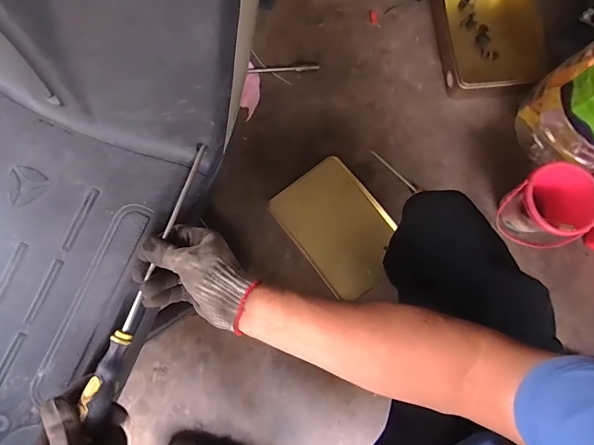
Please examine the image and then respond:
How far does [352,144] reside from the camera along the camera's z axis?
35.26 inches

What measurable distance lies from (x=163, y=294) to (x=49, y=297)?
0.144 m

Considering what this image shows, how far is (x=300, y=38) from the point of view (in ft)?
3.101

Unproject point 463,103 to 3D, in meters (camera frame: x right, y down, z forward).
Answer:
(0.417, -0.299, 0.942)

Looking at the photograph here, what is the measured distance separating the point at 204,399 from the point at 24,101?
650mm

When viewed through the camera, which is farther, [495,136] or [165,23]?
[495,136]

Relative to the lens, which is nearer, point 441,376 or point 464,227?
point 441,376

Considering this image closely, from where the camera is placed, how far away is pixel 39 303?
395mm

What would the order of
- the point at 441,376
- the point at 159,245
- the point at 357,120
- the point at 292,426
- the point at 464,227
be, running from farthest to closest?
the point at 357,120
the point at 292,426
the point at 464,227
the point at 159,245
the point at 441,376

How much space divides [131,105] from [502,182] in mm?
872

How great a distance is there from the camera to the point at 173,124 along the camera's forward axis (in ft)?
1.264

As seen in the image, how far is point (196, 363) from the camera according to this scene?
77.6 centimetres

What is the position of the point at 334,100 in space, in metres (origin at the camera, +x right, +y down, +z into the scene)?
(0.089, -0.300, 0.903)

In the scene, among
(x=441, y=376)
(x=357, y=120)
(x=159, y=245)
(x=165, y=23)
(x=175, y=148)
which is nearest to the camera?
(x=165, y=23)

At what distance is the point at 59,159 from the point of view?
0.411 metres

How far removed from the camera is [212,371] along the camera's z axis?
0.774 m

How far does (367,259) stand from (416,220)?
31.2 centimetres

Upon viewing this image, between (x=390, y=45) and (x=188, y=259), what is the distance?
86.4cm

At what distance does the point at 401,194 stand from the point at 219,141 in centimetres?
58.3

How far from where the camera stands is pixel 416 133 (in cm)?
91.7

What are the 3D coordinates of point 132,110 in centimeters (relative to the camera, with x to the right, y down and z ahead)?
(-17.7, -12.0, 37.7)

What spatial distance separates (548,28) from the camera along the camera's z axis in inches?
38.74

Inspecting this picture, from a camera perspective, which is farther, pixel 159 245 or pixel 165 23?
pixel 159 245
